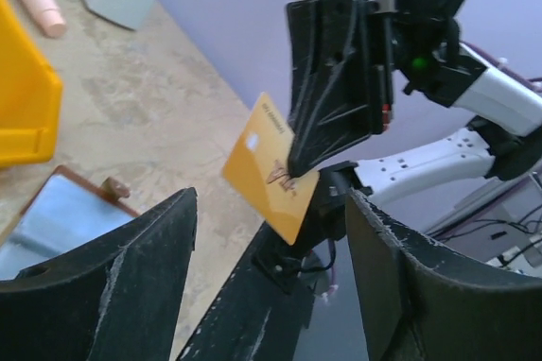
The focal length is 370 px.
- one word, left or right: which side of the gold card at column 255, row 169 is the yellow bin at column 22, row 87 on in the picture?
= left
- The gold card at column 255, row 169 is fixed in place. Closer to the camera or farther from it: which way does the yellow bin at column 22, row 87 have to go to reach it?
= closer
- To head to the yellow bin at column 22, row 87, should the gold card at column 255, row 169 move down or up in the image?
= up
